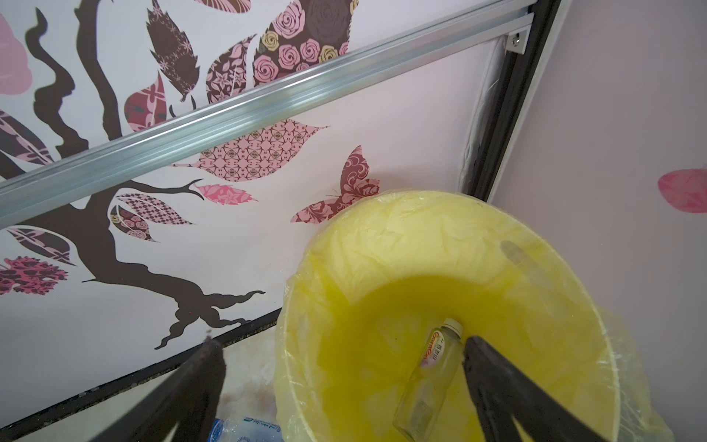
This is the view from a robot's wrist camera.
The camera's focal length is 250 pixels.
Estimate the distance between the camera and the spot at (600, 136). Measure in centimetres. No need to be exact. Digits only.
29
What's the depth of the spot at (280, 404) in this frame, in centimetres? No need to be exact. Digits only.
20
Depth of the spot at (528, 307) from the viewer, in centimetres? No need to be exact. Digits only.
27
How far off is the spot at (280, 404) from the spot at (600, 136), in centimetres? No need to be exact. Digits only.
43
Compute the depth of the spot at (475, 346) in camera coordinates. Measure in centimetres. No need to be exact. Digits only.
9
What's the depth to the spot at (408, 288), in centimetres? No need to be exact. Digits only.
43
